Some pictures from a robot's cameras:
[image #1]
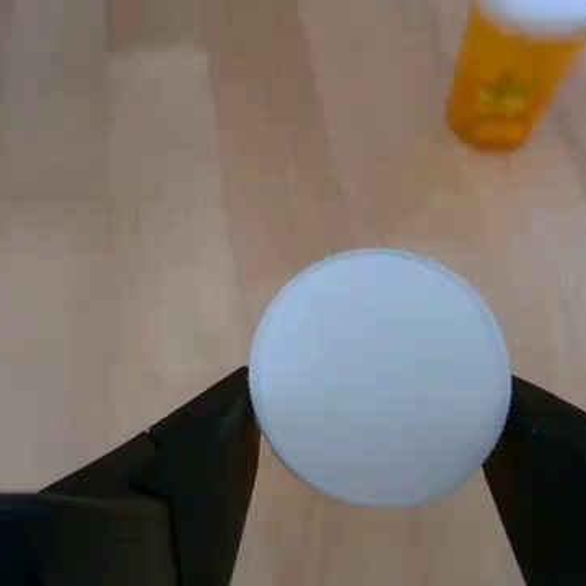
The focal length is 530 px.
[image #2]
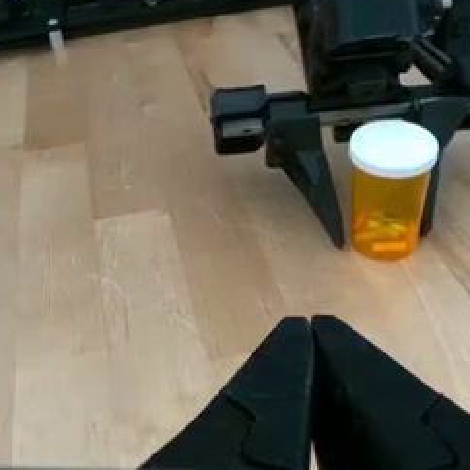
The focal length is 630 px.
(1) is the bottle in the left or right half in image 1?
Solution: Right
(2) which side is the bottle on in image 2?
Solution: Right
